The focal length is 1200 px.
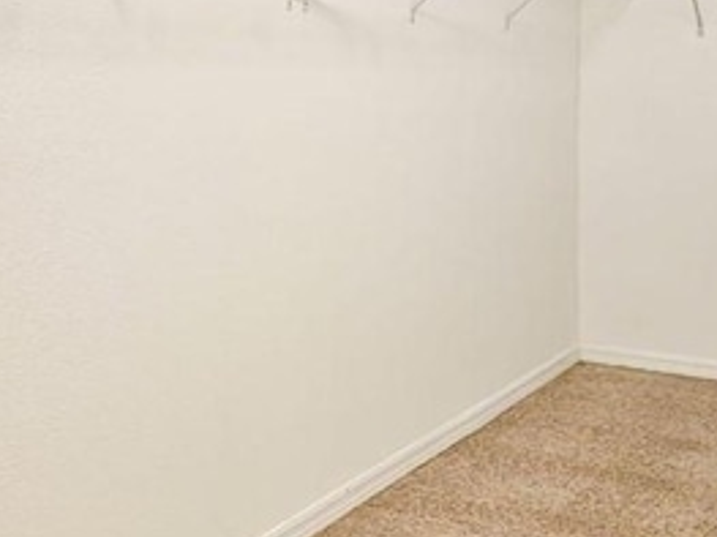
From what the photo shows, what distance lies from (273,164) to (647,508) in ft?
4.53

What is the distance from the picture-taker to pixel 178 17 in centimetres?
247

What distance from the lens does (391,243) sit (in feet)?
11.2

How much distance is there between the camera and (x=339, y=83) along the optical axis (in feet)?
10.1

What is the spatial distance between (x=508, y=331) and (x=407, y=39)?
49.4 inches

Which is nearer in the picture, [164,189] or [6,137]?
[6,137]

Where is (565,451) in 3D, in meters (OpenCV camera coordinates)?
(0.63, 0.55, 3.78)

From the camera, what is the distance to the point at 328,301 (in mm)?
3120

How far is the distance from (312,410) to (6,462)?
41.9 inches

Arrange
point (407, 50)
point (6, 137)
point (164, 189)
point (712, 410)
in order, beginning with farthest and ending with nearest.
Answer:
1. point (712, 410)
2. point (407, 50)
3. point (164, 189)
4. point (6, 137)

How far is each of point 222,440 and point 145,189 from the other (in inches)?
25.3

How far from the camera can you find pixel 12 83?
6.81ft

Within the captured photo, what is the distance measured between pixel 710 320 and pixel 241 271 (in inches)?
99.0

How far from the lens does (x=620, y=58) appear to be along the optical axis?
4.70m

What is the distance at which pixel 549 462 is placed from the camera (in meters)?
3.68

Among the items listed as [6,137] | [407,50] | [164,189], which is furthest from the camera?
[407,50]

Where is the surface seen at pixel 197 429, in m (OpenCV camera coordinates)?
(-0.35, 0.34, 2.67)

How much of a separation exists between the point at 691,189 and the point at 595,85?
21.5 inches

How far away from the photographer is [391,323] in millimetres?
3446

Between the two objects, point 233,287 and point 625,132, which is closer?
point 233,287

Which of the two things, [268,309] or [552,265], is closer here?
[268,309]

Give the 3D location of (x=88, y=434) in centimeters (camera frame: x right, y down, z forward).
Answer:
(-52, 31, 235)

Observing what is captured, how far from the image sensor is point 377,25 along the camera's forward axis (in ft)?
10.6
